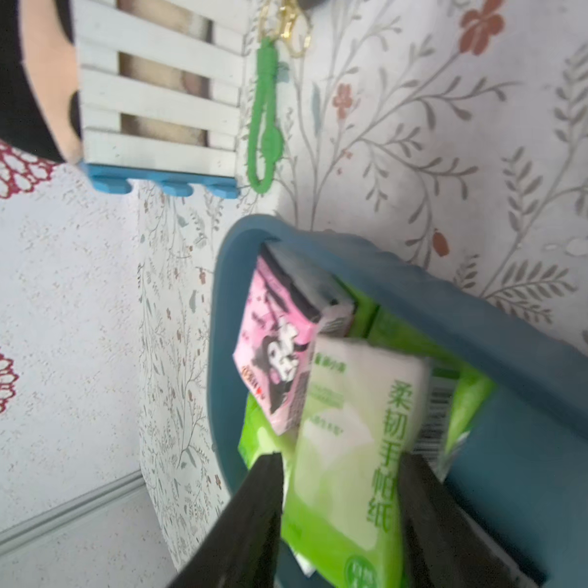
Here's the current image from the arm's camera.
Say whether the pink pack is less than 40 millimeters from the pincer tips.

No

